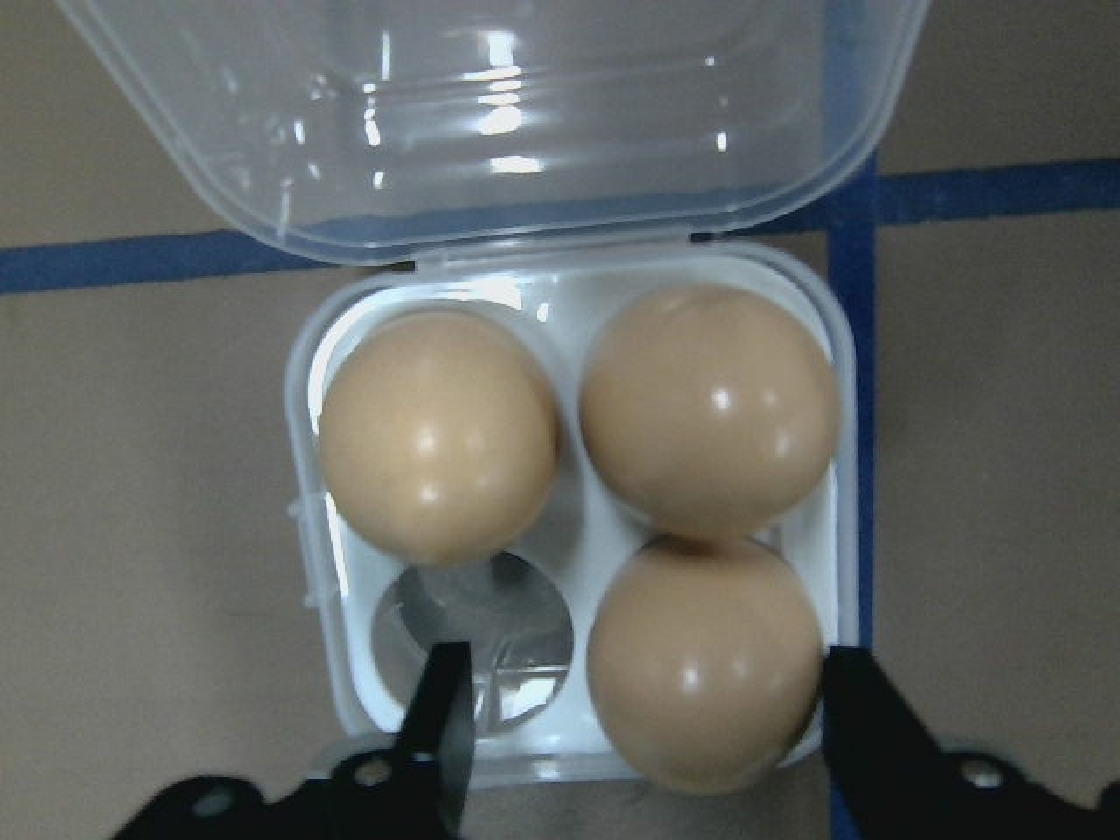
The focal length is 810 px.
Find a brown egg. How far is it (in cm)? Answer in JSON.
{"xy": [706, 648], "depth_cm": 13.3}
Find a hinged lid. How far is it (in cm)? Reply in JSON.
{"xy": [368, 132], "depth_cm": 17.1}
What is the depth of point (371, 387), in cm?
12.6
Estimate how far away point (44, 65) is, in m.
0.17
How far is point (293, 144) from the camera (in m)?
0.17
